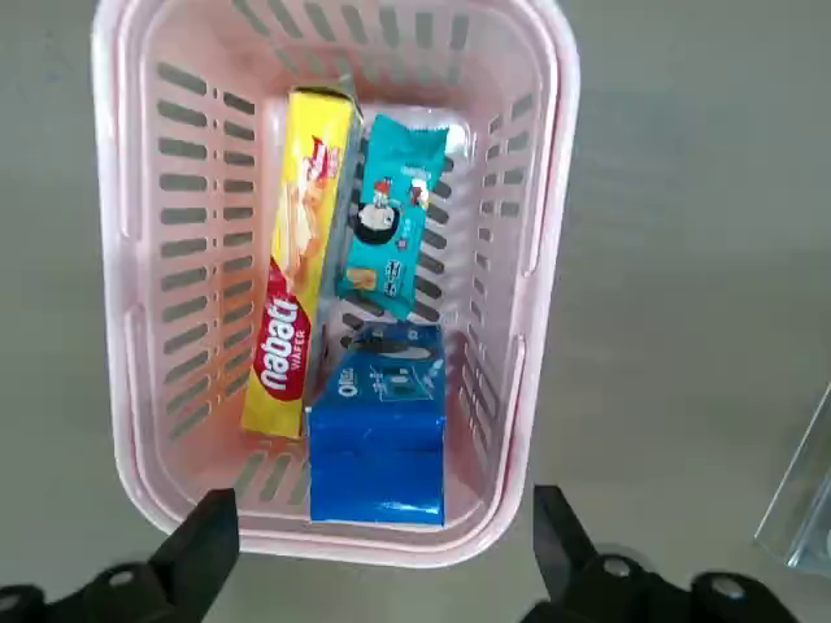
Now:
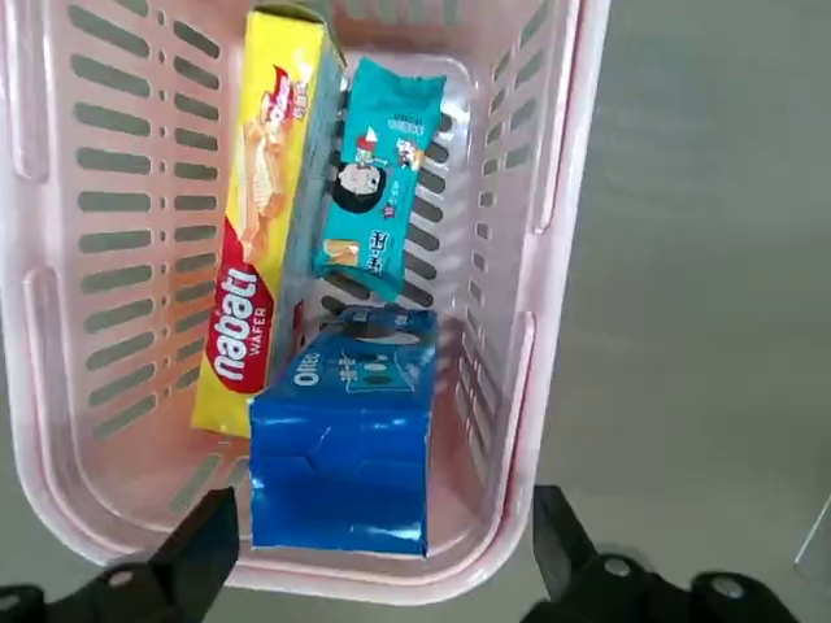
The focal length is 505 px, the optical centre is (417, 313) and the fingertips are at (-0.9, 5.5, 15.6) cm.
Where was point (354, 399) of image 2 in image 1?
[387, 406]
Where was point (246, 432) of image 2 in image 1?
[291, 433]
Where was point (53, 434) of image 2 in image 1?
[144, 437]
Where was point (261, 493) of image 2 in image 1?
[317, 481]
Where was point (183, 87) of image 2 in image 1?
[229, 145]
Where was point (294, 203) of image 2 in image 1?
[327, 244]
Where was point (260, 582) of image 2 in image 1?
[312, 551]
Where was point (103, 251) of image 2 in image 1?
[175, 288]
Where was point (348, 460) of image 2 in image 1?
[383, 453]
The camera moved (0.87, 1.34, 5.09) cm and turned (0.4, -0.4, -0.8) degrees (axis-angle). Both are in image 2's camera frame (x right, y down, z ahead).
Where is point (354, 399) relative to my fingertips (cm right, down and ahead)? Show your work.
Same point in image 1: (387, 406)
Lens distortion: small
Without the rotation = (387, 406) rotated by (-0.4, 0.4, 0.8) degrees = (389, 409)
Shift in x = 389 − 354 = 35 px
Pixels from centre = 389 − 417 = -28 px
Depth = (focal length × move right − pixels from centre × move ahead) / shift = (505 × 0.87 − (-28) × 5.09) / 35 = (439.35 − (-142.52)) / 35 = 581.87 / 35 = 16.6 cm
Right of the camera = (x − centre x) × depth / focal length = (354 − 417) × 16.6 / 505 = -2.1 cm
Down from the camera = (y − centre y) × depth / focal length = (399 − 313) × 16.6 / 505 = 2.8 cm
From the fingertips = (right, down, depth) − fingertips = (-2.1, 2.8, 16.6) − (-0.9, 5.5, 15.6) = (-1.2, -2.7, 1.0) cm
Between the fingers? no
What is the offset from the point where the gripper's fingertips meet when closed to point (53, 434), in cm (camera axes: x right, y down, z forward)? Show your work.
Same point in image 1: (144, 437)
Lens distortion: small
Without the rotation = (144, 437) rotated by (-0.4, 0.4, 0.8) degrees = (146, 436)
Shift in x = 146 − 53 = 93 px
Pixels from centre = 146 − 417 = -271 px
Depth = (focal length × move right − pixels from centre × move ahead) / shift = (505 × 0.87 − (-271) × 5.09) / 93 = (439.35 − (-1379.39)) / 93 = 1818.74 / 93 = 19.6 cm
Right of the camera ≈ -14.3 cm
Down from the camera ≈ 4.7 cm
From the fingertips = (right, down, depth) − fingertips = (-14.3, 4.7, 19.6) − (-0.9, 5.5, 15.6) = (-13.4, -0.8, 4.0) cm
Between the fingers? no
